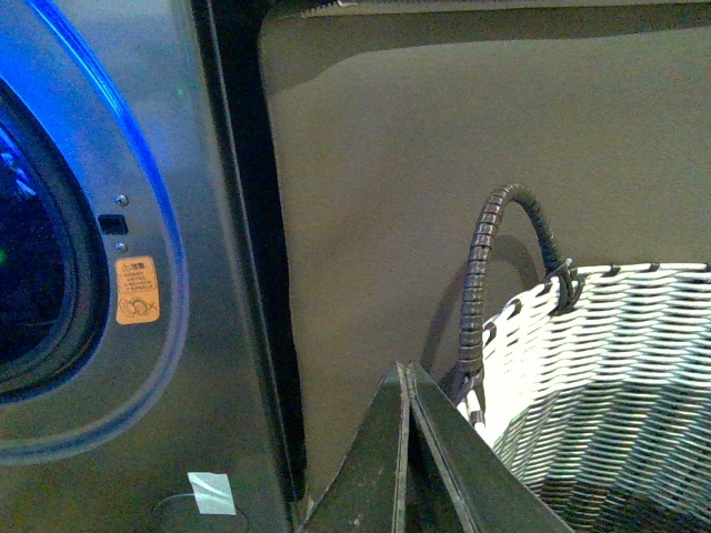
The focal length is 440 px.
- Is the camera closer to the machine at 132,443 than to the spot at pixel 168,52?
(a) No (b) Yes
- (a)
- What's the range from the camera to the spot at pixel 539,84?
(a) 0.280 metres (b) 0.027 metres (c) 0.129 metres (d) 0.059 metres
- (a)
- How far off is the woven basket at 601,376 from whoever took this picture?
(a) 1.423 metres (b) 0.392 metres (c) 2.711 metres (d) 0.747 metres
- (b)
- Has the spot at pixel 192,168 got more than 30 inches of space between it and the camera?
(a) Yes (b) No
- (b)
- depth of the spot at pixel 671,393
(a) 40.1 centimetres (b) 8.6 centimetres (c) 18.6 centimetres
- (a)
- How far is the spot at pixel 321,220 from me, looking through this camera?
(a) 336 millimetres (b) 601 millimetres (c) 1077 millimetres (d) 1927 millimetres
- (a)
